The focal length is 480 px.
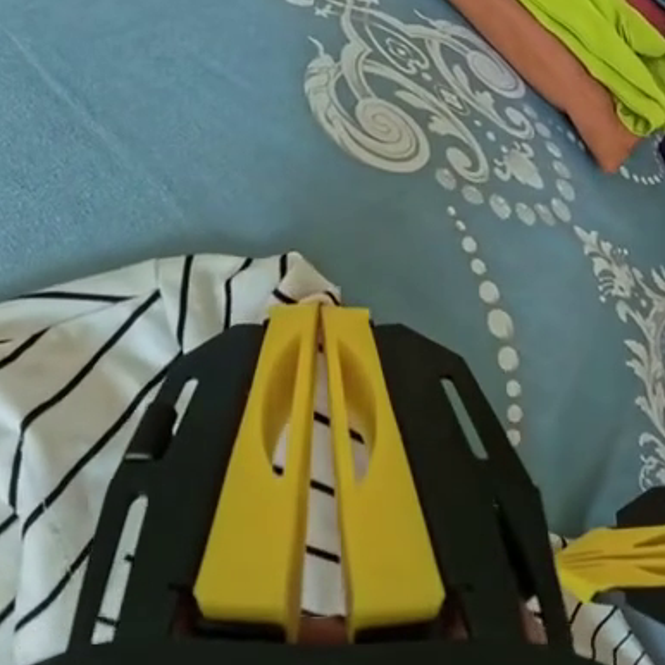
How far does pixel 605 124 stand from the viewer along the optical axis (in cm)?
37.3

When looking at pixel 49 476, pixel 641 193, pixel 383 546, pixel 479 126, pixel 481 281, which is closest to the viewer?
pixel 383 546

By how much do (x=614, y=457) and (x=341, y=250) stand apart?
232mm

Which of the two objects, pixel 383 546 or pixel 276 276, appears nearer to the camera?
pixel 383 546

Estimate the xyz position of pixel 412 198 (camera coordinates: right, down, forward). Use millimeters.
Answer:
(51, -85, 299)

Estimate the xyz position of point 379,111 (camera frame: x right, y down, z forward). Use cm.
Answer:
(3.3, -15.3, 31.6)

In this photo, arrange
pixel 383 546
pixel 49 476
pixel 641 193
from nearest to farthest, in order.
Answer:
1. pixel 383 546
2. pixel 49 476
3. pixel 641 193

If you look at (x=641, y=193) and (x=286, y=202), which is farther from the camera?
(x=641, y=193)

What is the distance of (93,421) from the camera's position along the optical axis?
17.5 centimetres

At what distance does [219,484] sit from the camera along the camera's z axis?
3.03 inches

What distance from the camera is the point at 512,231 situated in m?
0.327

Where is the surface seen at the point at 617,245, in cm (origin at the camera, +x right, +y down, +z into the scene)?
(25.2, -7.6, 38.3)

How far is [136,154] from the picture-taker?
0.756 feet

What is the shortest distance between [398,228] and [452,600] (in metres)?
0.245

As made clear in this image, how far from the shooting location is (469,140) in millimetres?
346

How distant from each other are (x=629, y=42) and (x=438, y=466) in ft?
1.566

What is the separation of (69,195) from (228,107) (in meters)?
0.109

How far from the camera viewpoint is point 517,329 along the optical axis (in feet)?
0.971

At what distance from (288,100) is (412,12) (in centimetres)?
20.4

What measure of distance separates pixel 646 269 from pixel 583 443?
0.208 metres

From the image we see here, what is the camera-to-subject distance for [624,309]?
0.354 m

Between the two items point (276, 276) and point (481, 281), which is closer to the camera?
point (276, 276)

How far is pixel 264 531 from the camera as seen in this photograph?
7.1cm
